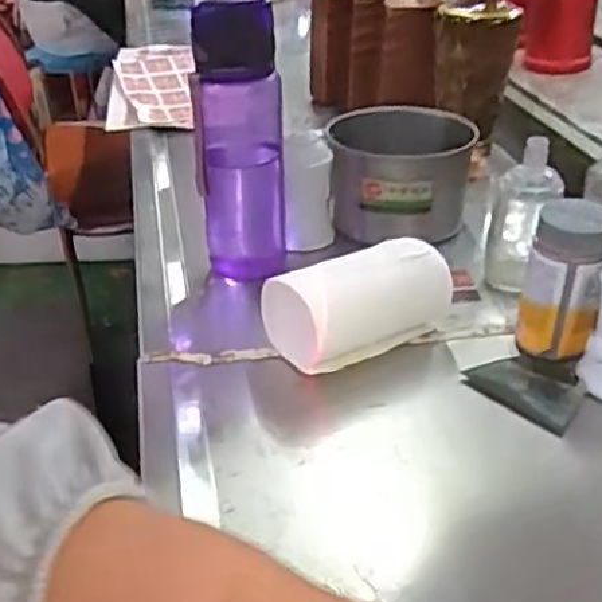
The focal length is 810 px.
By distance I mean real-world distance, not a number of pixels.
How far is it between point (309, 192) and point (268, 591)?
1.837 ft

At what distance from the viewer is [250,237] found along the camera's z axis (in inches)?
29.93

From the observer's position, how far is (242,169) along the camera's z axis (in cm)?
70.1

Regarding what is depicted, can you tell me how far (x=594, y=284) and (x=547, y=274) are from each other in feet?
0.104

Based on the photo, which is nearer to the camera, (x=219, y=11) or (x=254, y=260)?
(x=219, y=11)

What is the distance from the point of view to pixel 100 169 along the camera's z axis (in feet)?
5.275

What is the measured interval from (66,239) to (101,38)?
70.4 centimetres

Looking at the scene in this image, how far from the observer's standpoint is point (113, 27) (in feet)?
9.107

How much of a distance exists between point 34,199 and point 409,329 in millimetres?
989

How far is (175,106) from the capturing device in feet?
3.693

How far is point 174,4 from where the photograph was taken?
1.990m

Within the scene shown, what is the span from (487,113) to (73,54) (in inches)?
78.15

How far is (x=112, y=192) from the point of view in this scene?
159.7 cm

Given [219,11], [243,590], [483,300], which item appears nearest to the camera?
[243,590]

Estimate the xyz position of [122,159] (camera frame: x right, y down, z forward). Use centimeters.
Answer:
(-34.8, -27.4, 159.4)

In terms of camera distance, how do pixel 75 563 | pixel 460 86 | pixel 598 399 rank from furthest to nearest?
1. pixel 460 86
2. pixel 598 399
3. pixel 75 563

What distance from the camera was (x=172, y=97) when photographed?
1.130 m

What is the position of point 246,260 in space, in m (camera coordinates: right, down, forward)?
(-0.051, -0.037, 0.749)

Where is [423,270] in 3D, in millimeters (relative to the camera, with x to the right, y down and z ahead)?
(92, -22, 627)

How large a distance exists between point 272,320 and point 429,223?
0.763 ft

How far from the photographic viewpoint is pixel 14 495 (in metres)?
0.242

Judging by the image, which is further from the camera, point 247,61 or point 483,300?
point 483,300

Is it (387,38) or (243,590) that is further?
(387,38)
